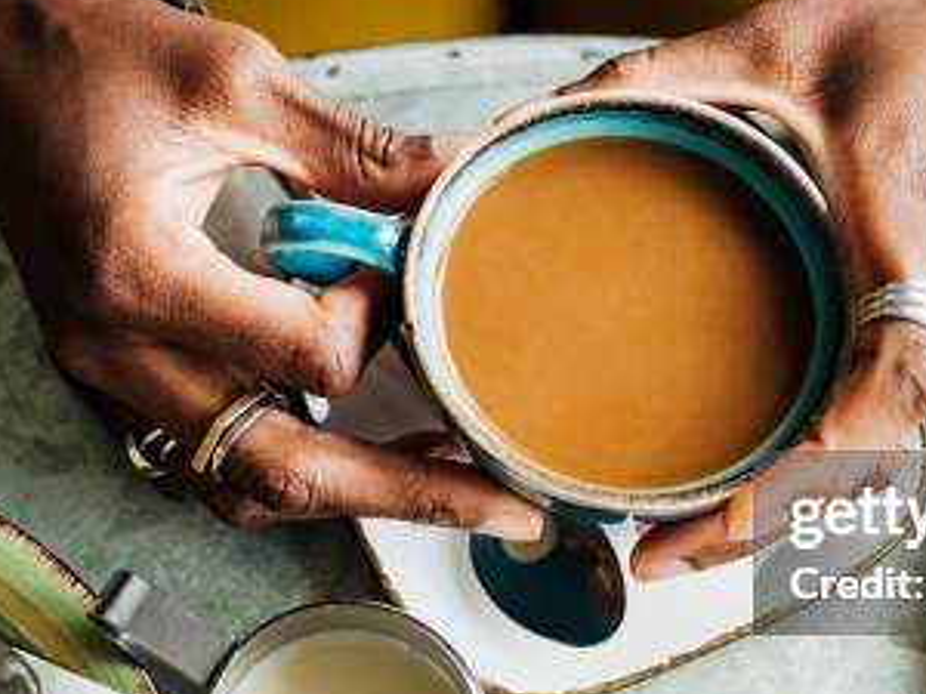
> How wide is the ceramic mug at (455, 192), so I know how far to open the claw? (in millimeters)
approximately 87 mm
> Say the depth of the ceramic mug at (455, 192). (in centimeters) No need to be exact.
approximately 49 cm
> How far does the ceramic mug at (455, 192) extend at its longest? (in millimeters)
approximately 122 mm
